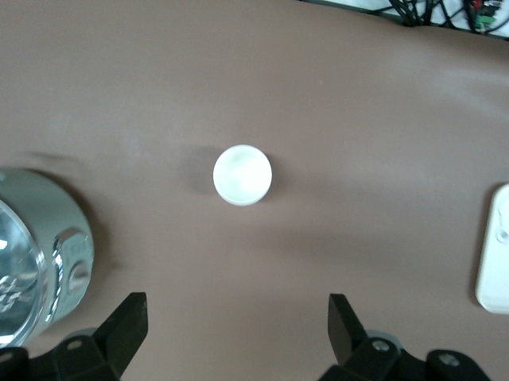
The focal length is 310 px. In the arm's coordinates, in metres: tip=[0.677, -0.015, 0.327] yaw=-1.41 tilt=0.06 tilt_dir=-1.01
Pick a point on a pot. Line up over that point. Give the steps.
Pot: at (39, 254)
Spot straight below the gripper: (239, 219)
Error right in the picture: about -0.230 m
Error up in the picture: about -0.015 m
Picture right, in the arm's axes = (cos(yaw), sin(yaw)) = (cos(-1.41), sin(-1.41)) = (0.160, -0.987)
Picture up, in the arm's axes = (-sin(yaw), cos(yaw)) = (0.987, 0.160)
Move = error right * picture right + error up * picture up = -0.230 * (0.160, -0.987) + (-0.015) * (0.987, 0.160) = (-0.052, 0.225) m
Target = tip + move = (0.677, -0.015) + (-0.052, 0.225) = (0.625, 0.210) m
Distance to move = sqrt((-0.052)^2 + 0.225^2) = 0.231 m
Already lined up (within 0.02 m)? 0.231 >= 0.02, so no
